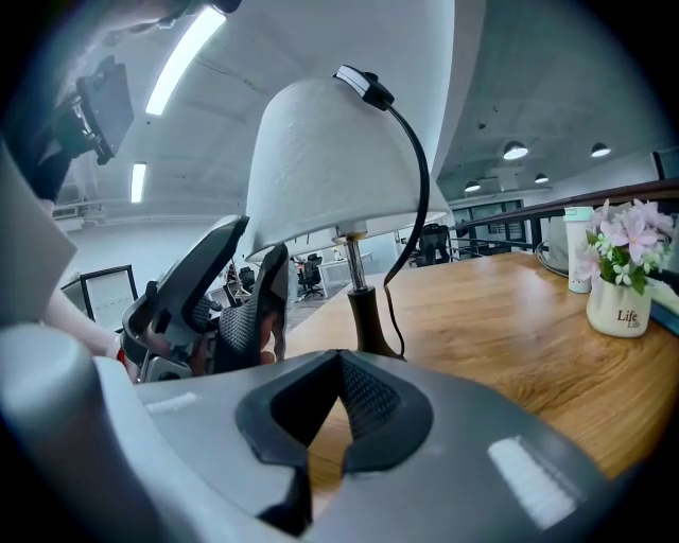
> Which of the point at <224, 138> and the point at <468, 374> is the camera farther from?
point at <224, 138>
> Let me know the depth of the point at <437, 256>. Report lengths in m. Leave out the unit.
2.54
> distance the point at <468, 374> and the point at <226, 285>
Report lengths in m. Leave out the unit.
4.42
